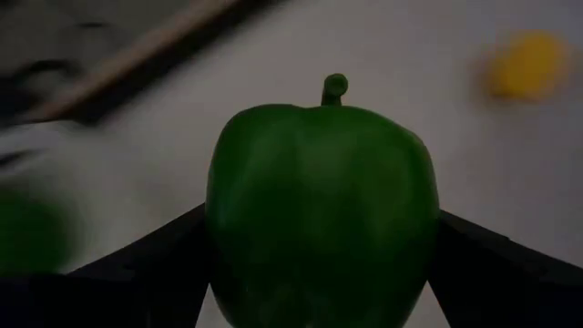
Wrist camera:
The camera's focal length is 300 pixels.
(1) How far off are the gripper fingertips from the green pepper located at (322, 205)? No need to be exact.
Solution: roughly 4 centimetres
